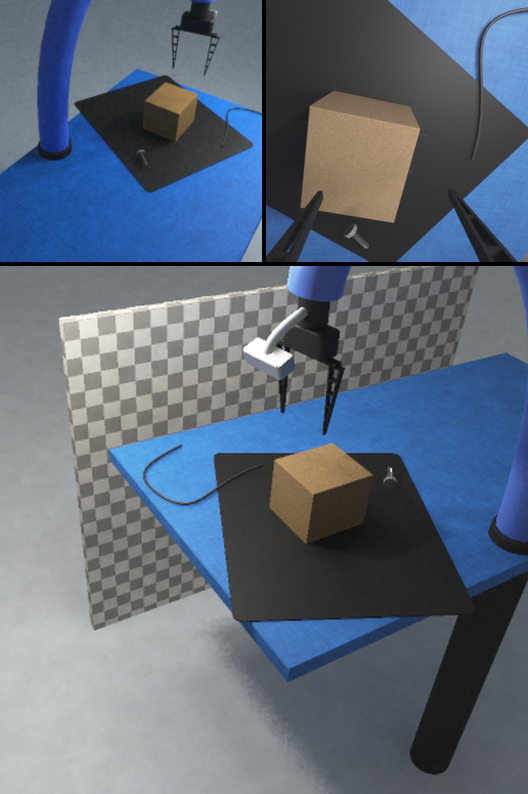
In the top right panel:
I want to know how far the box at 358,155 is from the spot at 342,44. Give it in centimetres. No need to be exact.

Around 15 centimetres, point to point.

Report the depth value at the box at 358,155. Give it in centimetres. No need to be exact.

Depth: 21 centimetres.

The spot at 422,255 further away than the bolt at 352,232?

Yes

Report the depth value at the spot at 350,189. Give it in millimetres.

About 224 millimetres from the camera.

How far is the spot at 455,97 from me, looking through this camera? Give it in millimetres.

Somewhere near 297 millimetres.

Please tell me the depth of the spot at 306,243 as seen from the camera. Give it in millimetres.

Around 376 millimetres.

